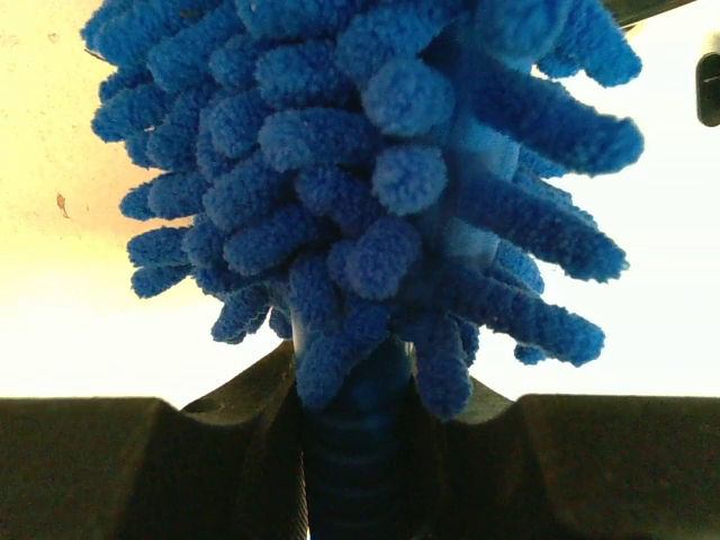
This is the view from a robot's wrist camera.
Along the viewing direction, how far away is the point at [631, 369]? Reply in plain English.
Estimated at 26.9 cm.

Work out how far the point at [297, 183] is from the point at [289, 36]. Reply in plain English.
About 2.1 cm apart.

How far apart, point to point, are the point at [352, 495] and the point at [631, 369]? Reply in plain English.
About 24.4 cm apart.

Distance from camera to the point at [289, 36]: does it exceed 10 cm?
No

